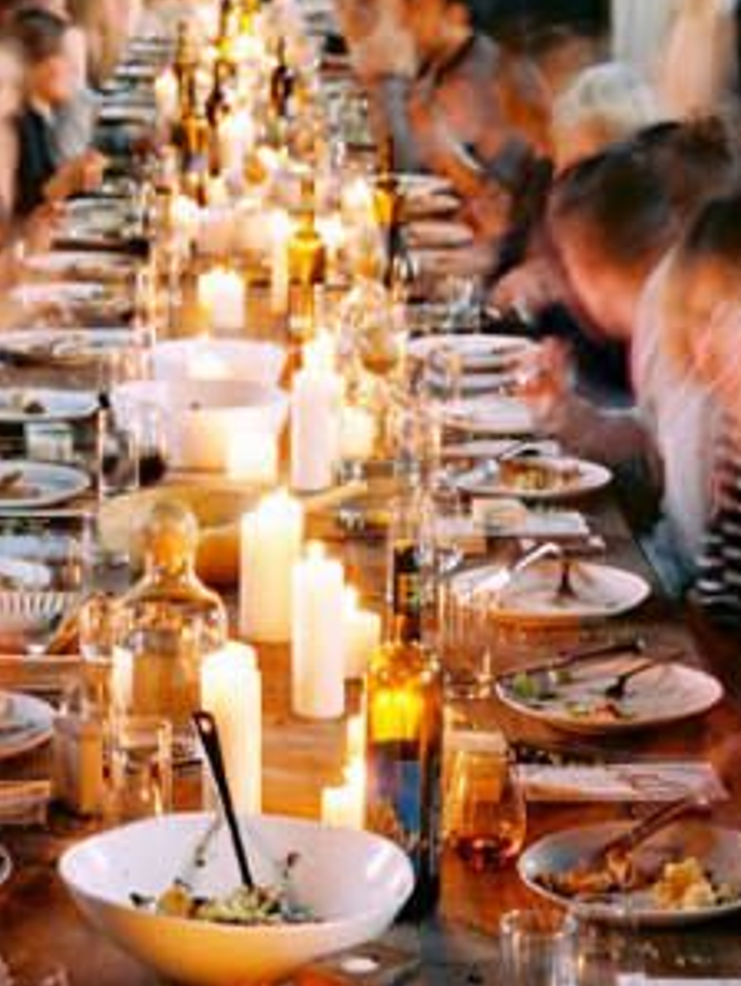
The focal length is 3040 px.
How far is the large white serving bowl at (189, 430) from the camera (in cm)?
405.5
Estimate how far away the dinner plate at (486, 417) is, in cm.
456.6
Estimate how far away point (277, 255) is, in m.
5.814
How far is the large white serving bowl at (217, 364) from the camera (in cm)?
454.7
